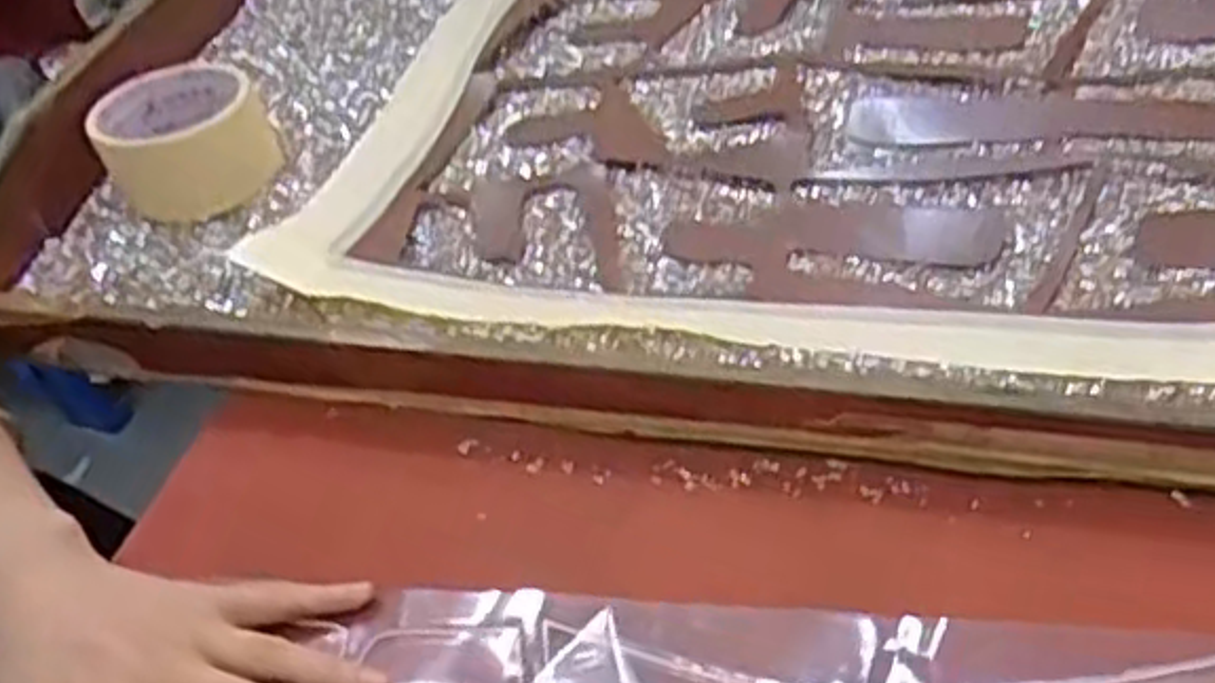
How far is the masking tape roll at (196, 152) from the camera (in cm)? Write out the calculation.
Edge pixels: (108, 178), (267, 106)
Real size ≈ 10.2 cm
Apparent size = √((267 − 108)² + (178 − 106)²) = 175 px
Focal length ≈ 1220 px
Distance from the camera = focal length × real size ÷ apparent size = 1220 × 10.2 ÷ 175 = 71.1 cm
